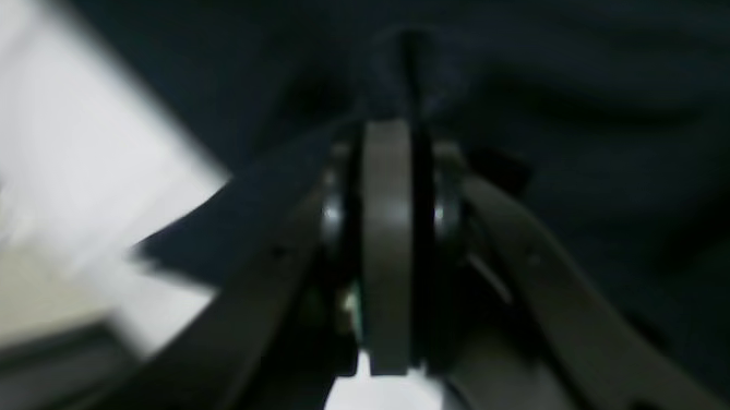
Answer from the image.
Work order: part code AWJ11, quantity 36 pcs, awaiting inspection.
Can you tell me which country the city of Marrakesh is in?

Marrakesh is in Morocco.

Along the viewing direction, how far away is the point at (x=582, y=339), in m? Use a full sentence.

The camera sees the point at (x=582, y=339) at a depth of 0.067 m.

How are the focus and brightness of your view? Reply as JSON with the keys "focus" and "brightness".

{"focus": "blurry", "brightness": "mostly dark"}

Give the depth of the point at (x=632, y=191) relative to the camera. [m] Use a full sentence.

The distance from the camera to the point at (x=632, y=191) comes out to 0.202 m.

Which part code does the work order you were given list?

AWJ11

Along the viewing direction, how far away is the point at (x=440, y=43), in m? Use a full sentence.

The camera is separated from the point at (x=440, y=43) by 0.217 m.

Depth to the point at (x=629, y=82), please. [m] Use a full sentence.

In this image, the depth of the point at (x=629, y=82) is roughly 0.205 m.

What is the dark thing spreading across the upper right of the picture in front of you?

It looks like a dark, blurry, cloth-like surface with soft folds.

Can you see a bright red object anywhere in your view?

No, there is no bright red object in view.

